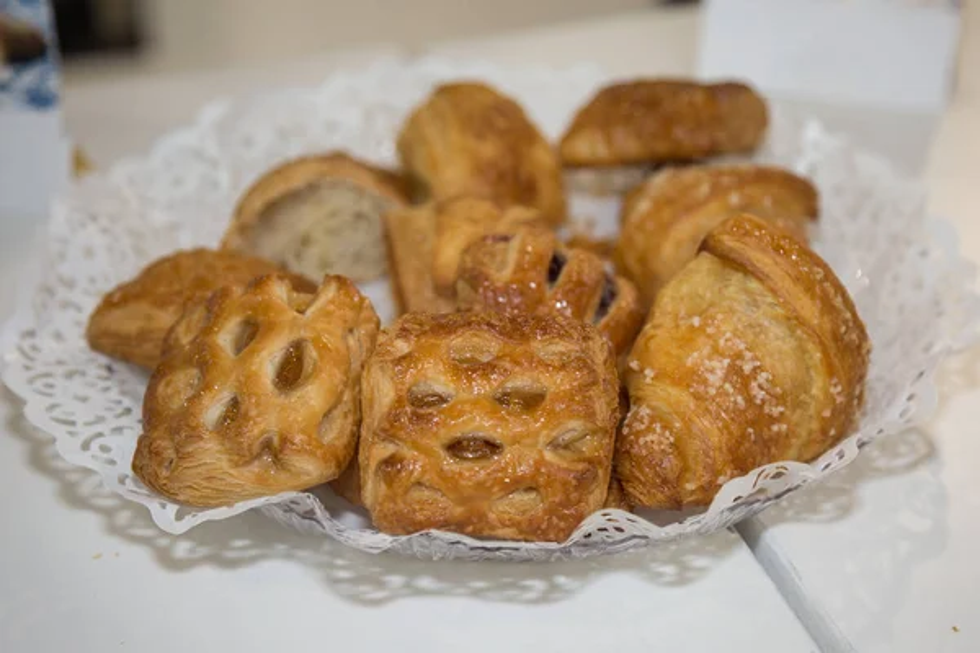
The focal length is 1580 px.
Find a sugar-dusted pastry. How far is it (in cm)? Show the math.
Location: (740, 366)
Endpoints: (642, 503), (815, 255)
Apparent size = sqrt((815 - 642)^2 + (503 - 255)^2) = 302 px
Physical size: about 8.5 cm
Depth = focal length * physical size / apparent size = 1580 * 8.5 / 302 = 44.5 cm
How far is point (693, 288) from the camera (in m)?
0.461
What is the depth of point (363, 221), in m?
0.579
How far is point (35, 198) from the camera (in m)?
0.645
